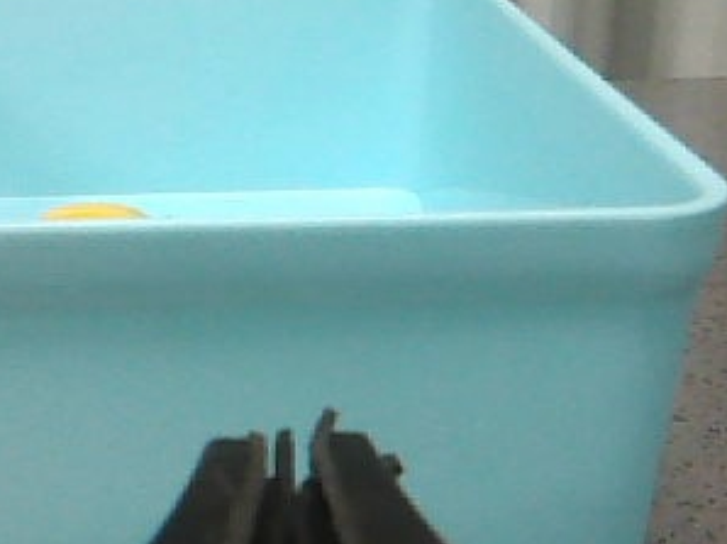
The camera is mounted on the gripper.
[INFO] point (464, 218) depth value: 182 millimeters
[INFO] point (608, 398) vs point (218, 32) farther: point (218, 32)
[INFO] estimated 3D distance, point (608, 398) to point (484, 32): 205 millimeters
